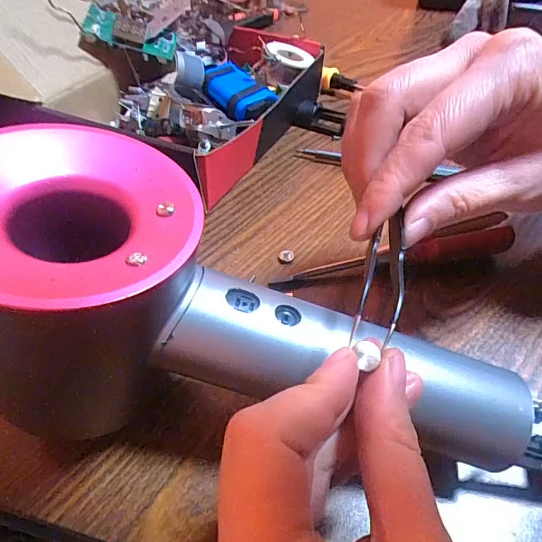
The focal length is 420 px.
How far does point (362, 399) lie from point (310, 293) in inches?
4.92

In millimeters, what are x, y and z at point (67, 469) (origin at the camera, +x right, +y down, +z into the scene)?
(-82, 80, 170)

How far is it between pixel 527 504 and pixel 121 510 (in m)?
0.156

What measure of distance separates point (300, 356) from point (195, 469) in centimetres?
7.0

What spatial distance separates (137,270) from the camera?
0.379ft

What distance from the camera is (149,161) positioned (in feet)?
0.473

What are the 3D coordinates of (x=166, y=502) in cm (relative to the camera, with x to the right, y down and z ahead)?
(-4.0, 8.9, 16.2)

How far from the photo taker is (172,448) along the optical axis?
17.6 centimetres

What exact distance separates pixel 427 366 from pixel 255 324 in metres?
0.065

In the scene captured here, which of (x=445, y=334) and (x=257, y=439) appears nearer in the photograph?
(x=257, y=439)

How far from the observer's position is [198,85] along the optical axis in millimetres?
336

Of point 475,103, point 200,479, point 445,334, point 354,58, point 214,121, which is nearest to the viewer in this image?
point 475,103

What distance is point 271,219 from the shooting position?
0.276 m

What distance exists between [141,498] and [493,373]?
0.143m

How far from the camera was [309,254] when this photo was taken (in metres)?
0.255

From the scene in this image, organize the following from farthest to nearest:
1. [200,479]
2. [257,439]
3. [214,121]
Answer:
[214,121], [200,479], [257,439]

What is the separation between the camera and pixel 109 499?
16.2 cm

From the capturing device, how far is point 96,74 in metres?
0.315

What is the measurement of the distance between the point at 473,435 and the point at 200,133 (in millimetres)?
250

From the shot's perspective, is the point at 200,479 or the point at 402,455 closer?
the point at 402,455

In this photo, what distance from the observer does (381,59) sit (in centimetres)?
44.8

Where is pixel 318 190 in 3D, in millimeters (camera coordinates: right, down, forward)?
(33, -57, 298)

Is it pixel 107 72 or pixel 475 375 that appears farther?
pixel 107 72
